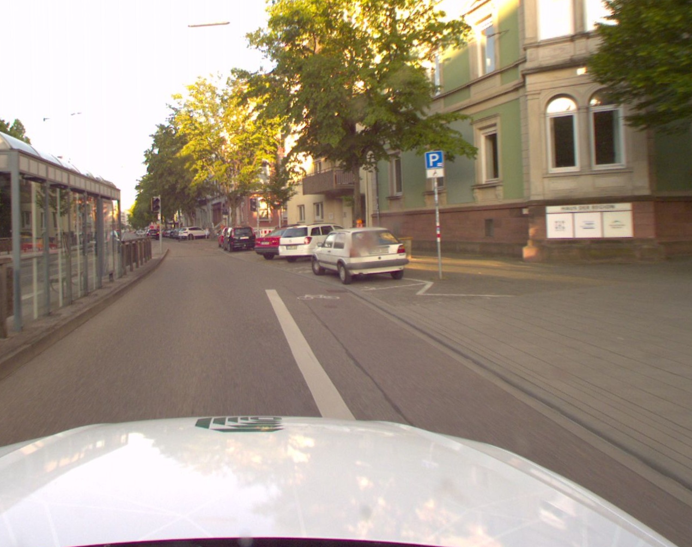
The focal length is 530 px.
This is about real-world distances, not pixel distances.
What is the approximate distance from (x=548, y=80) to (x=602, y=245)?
493 centimetres

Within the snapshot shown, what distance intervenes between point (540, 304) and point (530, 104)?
9.20 metres

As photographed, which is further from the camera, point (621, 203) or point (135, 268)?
point (135, 268)

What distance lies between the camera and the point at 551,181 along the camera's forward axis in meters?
17.1

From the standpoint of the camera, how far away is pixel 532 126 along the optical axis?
672 inches

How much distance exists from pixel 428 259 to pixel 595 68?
8806mm

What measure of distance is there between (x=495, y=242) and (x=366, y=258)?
26.1 ft

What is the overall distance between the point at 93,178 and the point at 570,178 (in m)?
13.5

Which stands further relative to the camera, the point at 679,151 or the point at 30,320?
the point at 679,151

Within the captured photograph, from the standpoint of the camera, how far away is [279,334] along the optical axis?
25.3ft

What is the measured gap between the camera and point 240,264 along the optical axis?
2143 centimetres

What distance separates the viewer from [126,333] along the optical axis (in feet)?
24.5

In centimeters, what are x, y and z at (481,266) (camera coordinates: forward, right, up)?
(1663, 373, 28)

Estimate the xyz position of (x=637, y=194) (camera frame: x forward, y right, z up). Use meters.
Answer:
(16.37, 7.68, 2.23)

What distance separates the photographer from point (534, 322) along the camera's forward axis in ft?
27.6

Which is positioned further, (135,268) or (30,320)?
(135,268)

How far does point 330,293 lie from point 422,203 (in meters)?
13.0

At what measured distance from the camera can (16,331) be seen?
6.76 metres

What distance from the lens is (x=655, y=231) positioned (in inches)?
694

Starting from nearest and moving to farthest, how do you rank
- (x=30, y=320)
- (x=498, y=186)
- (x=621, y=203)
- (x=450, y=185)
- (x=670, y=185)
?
(x=30, y=320) < (x=621, y=203) < (x=670, y=185) < (x=498, y=186) < (x=450, y=185)

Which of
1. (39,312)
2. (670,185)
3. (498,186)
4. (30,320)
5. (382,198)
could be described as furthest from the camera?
(382,198)

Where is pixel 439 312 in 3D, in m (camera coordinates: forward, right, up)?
(9.46, 1.44, -0.60)

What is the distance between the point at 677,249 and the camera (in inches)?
701
